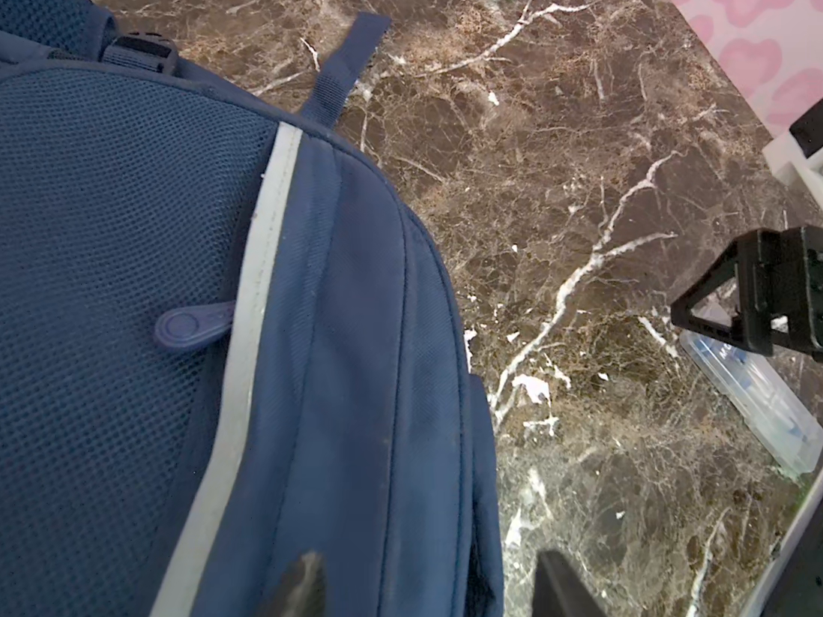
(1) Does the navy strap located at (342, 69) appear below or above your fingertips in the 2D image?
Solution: Above
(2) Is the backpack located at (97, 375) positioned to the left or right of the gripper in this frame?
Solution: Left
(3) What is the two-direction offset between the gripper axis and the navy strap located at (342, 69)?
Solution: 5.9 cm to the left; 5.9 cm up
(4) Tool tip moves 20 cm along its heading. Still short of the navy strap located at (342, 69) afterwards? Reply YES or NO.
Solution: YES
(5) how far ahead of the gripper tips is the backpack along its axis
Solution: 5.6 cm
